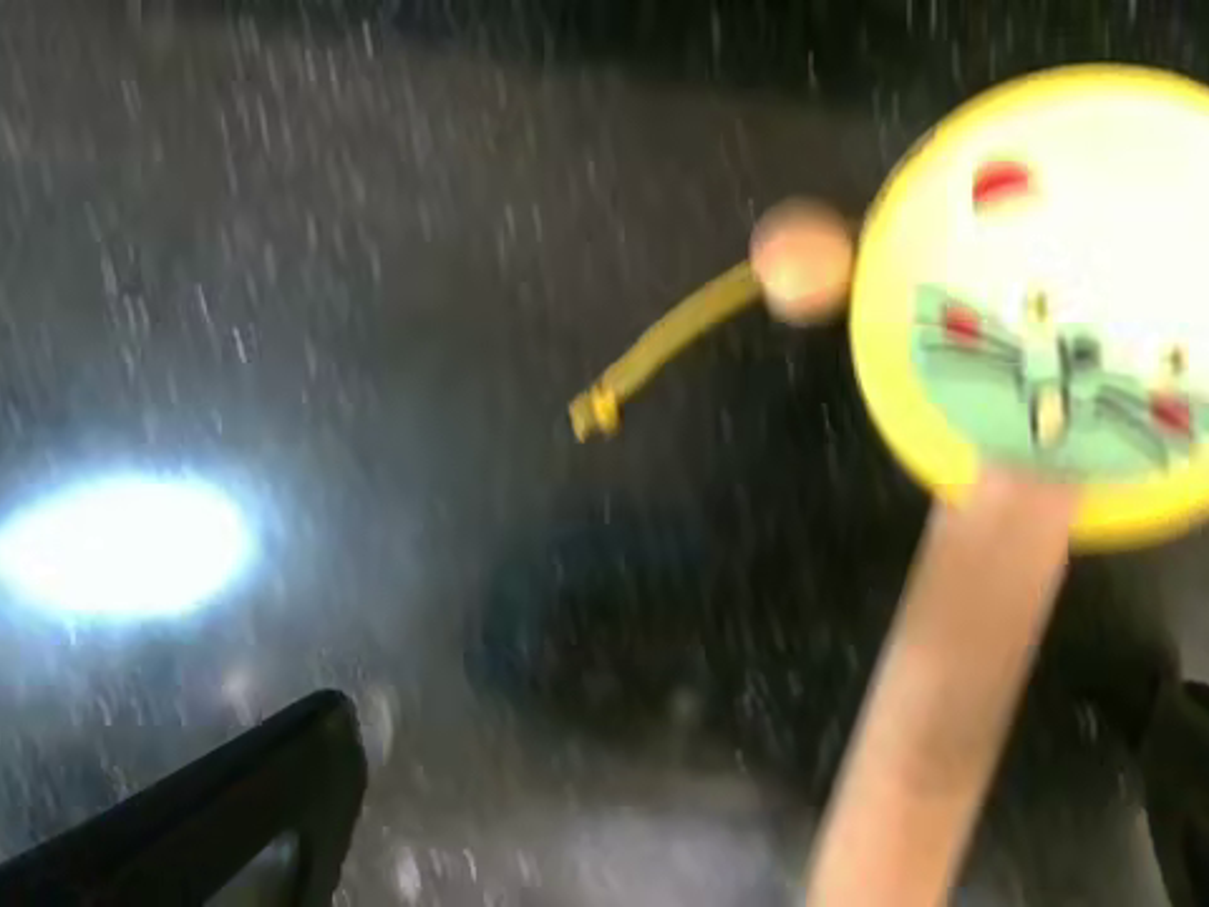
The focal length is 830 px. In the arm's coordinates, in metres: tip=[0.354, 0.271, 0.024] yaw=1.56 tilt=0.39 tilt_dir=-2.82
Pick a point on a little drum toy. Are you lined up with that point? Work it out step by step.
Little drum toy: pixel (1084, 303)
Where the gripper would land: (718, 706)
Gap right in the image ≈ 0.038 m
Gap up in the image ≈ 0.053 m
Image right, in the arm's axes = (cos(yaw), sin(yaw)) = (cos(1.56), sin(1.56)) = (0.011, 1.000)
Image up, in the arm's axes = (-sin(yaw), cos(yaw)) = (-1.000, 0.011)
Move = gap right × image right + gap up × image up = 0.038 × (0.011, 1.000) + 0.053 × (-1.000, 0.011) = (-0.053, 0.039) m
Goal = tip + move = (0.354, 0.271) + (-0.053, 0.039) = (0.301, 0.310) m
Distance to move = √((-0.053)² + 0.039²) = 0.066 m
Lined up (within 0.02 m)? 0.066 ≥ 0.02, so no
